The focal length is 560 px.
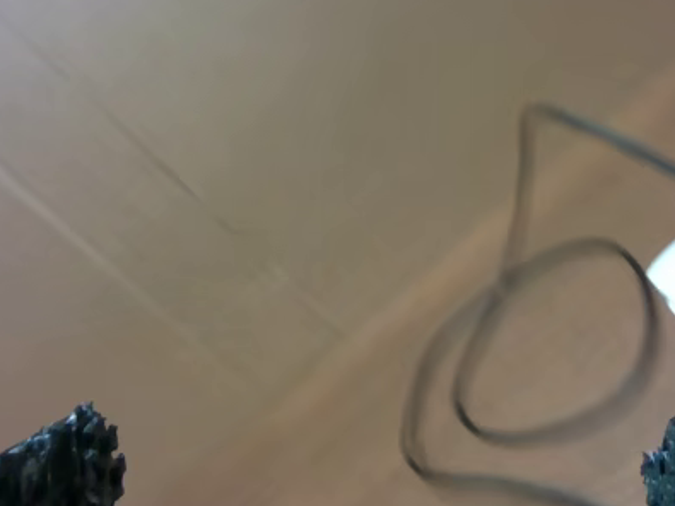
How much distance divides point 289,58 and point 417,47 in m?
0.133

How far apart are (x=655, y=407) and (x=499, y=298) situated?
19.7 cm

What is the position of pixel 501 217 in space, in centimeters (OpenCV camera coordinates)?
(17.7, -3.8, 58.0)

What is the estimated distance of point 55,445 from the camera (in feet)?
0.273

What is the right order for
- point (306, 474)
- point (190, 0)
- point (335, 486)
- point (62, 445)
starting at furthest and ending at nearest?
point (190, 0)
point (306, 474)
point (335, 486)
point (62, 445)

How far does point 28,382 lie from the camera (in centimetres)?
71.8

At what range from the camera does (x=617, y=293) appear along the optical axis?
36.1 cm

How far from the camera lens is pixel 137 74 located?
590 millimetres

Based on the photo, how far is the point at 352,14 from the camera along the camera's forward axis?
21.98 inches

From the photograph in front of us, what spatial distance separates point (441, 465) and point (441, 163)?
0.336 m

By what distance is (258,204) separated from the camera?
2.061ft

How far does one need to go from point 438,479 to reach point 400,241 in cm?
31.0

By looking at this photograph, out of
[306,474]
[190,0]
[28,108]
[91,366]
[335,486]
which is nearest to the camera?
[335,486]

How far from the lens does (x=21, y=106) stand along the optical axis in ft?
1.999

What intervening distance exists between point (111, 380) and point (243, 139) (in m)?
0.343

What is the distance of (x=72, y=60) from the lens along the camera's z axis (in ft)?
1.936

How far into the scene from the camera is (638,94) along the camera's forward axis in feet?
1.780

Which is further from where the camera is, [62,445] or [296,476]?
[296,476]

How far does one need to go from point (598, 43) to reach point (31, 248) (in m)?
0.663

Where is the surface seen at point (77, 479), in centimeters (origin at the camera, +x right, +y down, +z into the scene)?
(-3.8, 3.4, 8.7)

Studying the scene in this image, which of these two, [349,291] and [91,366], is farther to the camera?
[91,366]

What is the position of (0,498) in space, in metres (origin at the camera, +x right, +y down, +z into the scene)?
(-0.040, 0.030, 0.072)

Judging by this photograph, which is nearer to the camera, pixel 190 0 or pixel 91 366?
pixel 190 0
